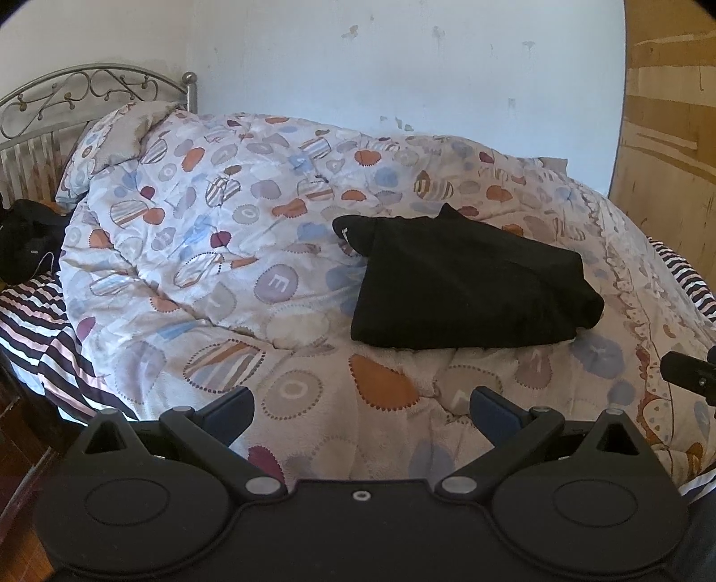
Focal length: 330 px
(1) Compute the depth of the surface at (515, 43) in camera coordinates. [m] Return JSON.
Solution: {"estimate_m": 1.083}
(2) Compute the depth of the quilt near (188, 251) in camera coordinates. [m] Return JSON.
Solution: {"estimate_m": 0.495}
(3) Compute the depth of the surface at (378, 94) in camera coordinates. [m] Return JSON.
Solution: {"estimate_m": 1.378}
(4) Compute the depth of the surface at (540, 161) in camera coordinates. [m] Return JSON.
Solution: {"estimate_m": 1.180}
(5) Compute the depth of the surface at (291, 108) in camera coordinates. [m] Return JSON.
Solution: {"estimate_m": 1.484}
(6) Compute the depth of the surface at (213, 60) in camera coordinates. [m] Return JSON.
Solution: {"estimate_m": 1.367}
